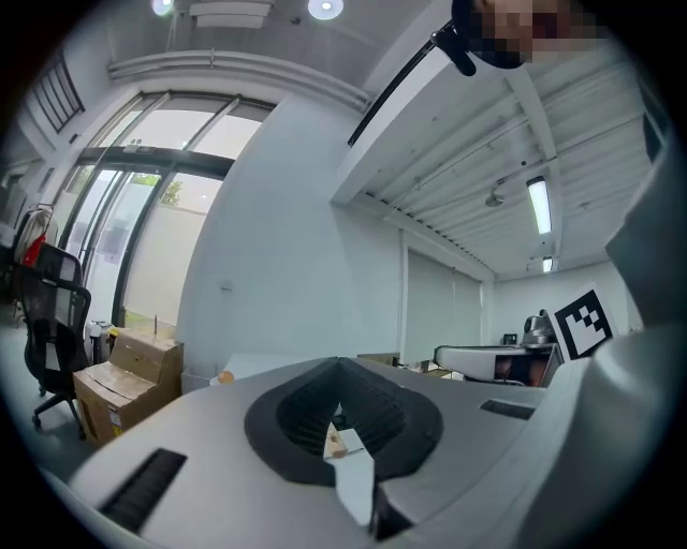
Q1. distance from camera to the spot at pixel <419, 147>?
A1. 1.21 metres

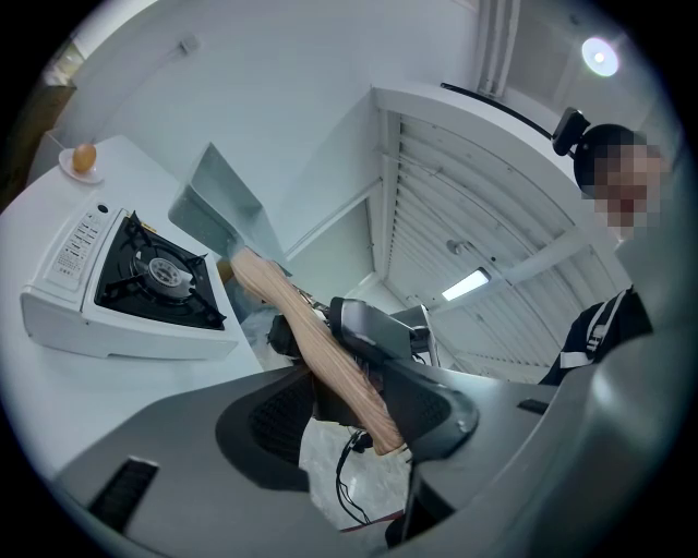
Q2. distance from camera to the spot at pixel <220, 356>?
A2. 0.26 metres

